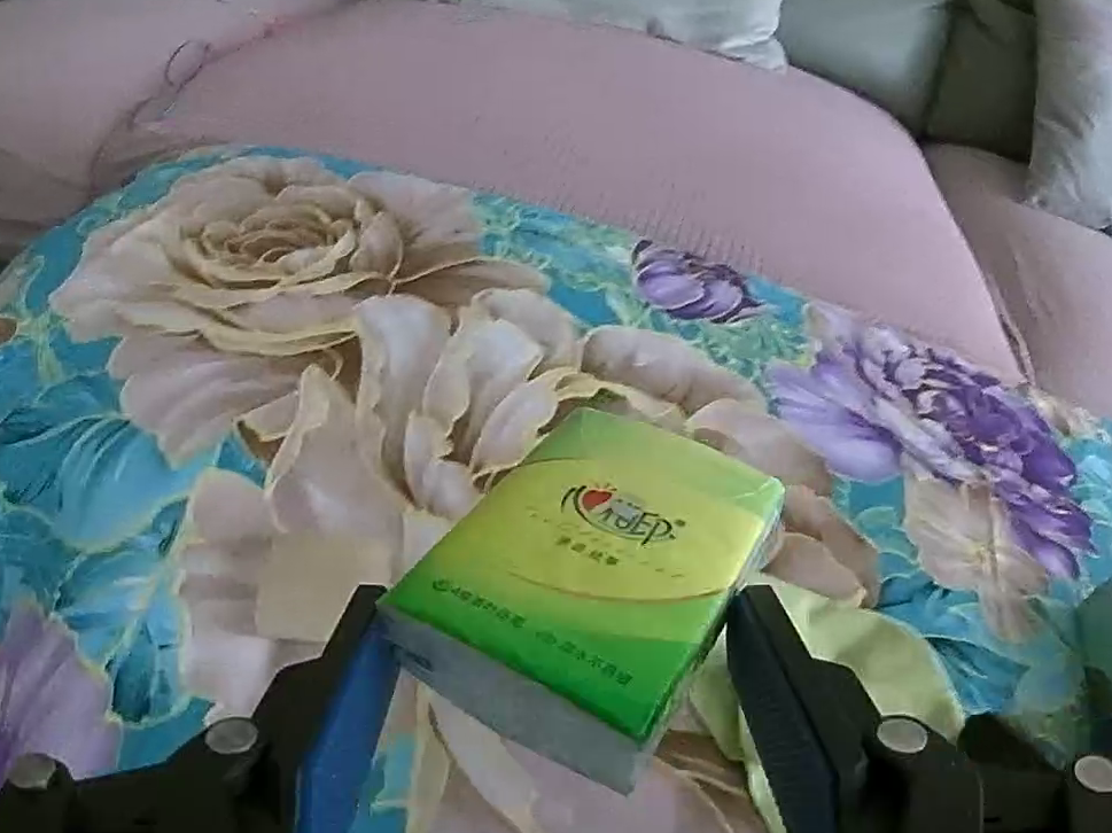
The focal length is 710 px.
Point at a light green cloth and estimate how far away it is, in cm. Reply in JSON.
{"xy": [895, 664], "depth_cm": 21.4}
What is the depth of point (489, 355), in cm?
30.8
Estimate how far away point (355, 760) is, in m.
0.09
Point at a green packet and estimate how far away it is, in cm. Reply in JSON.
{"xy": [570, 607], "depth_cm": 10.1}
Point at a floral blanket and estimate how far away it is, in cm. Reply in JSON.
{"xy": [258, 349], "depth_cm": 28.2}
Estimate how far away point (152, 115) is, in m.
0.49
